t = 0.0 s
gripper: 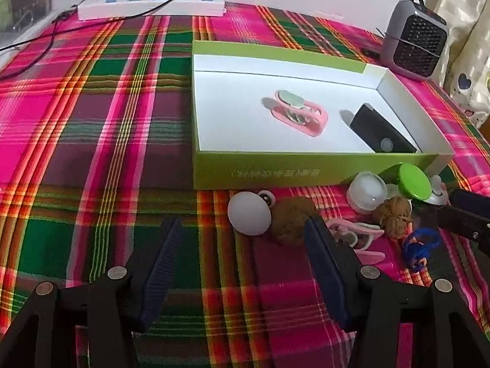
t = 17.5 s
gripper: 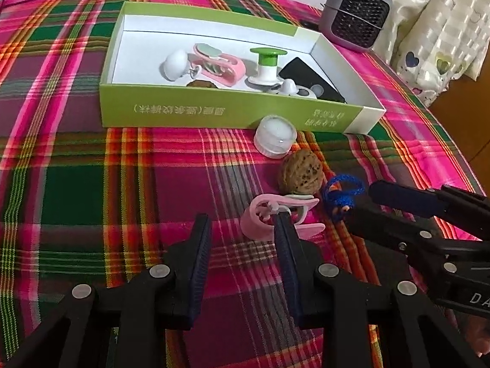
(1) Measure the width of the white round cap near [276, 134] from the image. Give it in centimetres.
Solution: Approx. 2.7 cm
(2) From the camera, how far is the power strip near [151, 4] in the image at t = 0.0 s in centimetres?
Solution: Approx. 35.9 cm
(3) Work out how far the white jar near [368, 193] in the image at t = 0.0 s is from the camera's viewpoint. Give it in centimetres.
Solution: Approx. 16.5 cm
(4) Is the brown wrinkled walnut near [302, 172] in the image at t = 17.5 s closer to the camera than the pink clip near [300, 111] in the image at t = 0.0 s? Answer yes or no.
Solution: Yes
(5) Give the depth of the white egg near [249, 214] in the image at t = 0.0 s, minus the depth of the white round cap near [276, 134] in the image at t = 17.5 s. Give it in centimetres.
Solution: -3.8 cm
